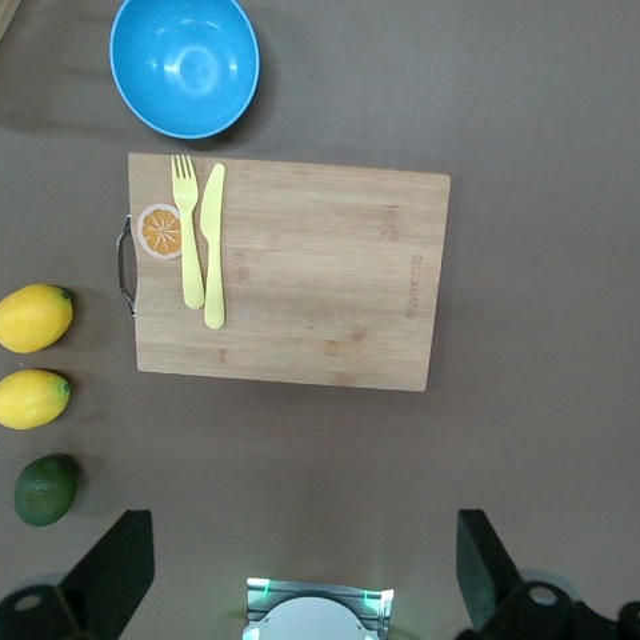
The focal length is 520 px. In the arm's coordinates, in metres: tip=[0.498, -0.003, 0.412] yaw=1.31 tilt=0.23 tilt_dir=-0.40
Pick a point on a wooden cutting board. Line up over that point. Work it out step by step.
Wooden cutting board: at (332, 247)
Where the gripper would land: (340, 267)
Offset right in the picture: about -0.008 m
Offset up in the picture: about 0.021 m
Picture right, in the arm's axes = (cos(yaw), sin(yaw)) = (cos(1.31), sin(1.31)) = (0.258, 0.966)
Picture up, in the arm's axes = (-sin(yaw), cos(yaw)) = (-0.966, 0.258)
Move = offset right * picture right + offset up * picture up = -0.008 * (0.258, 0.966) + 0.021 * (-0.966, 0.258) = (-0.022, -0.002) m
New position = tip + move = (0.498, -0.003) + (-0.022, -0.002) = (0.476, -0.005) m
Distance to move = sqrt((-0.022)^2 + (-0.002)^2) = 0.022 m
Lined up already (within 0.02 m)? 0.022 >= 0.02, so no
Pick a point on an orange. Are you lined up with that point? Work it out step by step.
Orange: at (158, 227)
Where the gripper would land: (340, 267)
Offset right in the picture: about -0.187 m
Offset up in the picture: about 0.046 m
Picture right, in the arm's axes = (cos(yaw), sin(yaw)) = (cos(1.31), sin(1.31)) = (0.258, 0.966)
Picture up, in the arm's axes = (-sin(yaw), cos(yaw)) = (-0.966, 0.258)
Move = offset right * picture right + offset up * picture up = -0.187 * (0.258, 0.966) + 0.046 * (-0.966, 0.258) = (-0.093, -0.169) m
New position = tip + move = (0.498, -0.003) + (-0.093, -0.169) = (0.405, -0.172) m
Distance to move = sqrt((-0.093)^2 + (-0.169)^2) = 0.193 m
Lined up (within 0.02 m)? 0.193 >= 0.02, so no
